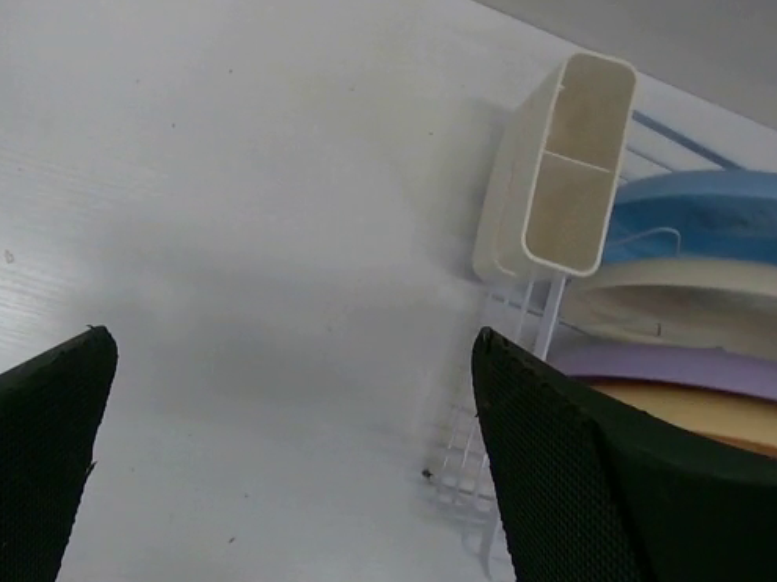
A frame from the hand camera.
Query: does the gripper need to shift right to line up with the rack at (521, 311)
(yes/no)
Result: Yes
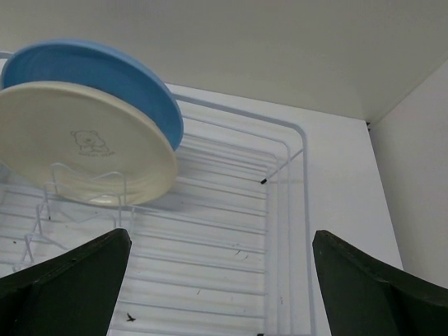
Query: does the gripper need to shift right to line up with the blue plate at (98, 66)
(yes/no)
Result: No
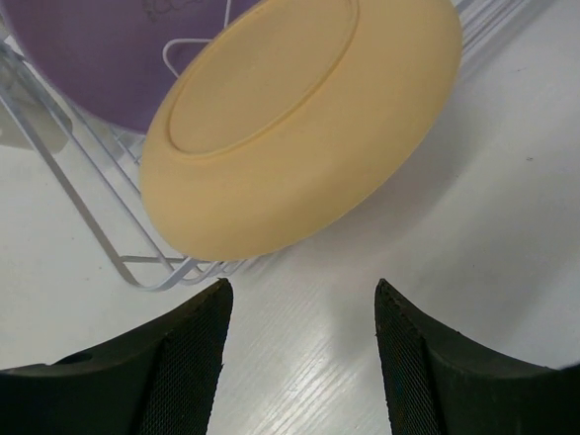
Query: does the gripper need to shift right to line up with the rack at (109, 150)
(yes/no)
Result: No
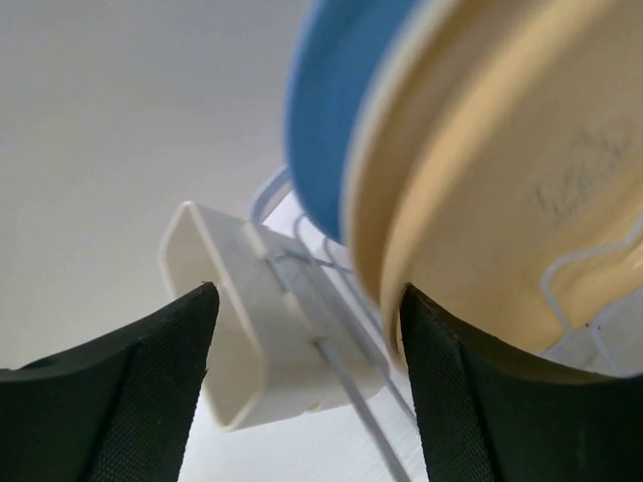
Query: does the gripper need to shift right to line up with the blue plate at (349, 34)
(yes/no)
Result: Yes
